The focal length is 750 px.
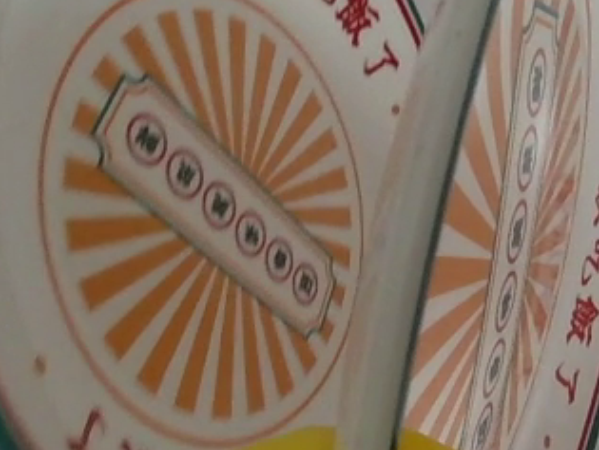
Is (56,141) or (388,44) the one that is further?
(388,44)

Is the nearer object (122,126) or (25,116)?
(25,116)

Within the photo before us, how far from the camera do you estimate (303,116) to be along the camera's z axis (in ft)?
0.763

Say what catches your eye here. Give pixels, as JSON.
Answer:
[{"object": "plate", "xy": [548, 223]}]

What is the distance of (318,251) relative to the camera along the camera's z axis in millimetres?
234

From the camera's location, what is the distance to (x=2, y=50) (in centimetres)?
14.8

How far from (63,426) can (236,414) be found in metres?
0.060

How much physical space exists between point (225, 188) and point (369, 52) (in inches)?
3.18

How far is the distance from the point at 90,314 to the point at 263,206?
6.6cm

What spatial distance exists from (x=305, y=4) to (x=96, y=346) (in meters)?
0.124

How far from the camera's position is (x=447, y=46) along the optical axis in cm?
6.1

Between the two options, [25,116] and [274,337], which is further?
[274,337]

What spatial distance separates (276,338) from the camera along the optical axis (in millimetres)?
216

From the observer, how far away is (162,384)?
0.590 ft

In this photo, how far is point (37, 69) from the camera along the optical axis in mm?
158

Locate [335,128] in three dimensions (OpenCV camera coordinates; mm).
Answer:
(12, -32, 245)

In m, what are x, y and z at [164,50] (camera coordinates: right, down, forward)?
(-0.034, -0.044, 0.190)

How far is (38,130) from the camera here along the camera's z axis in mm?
159
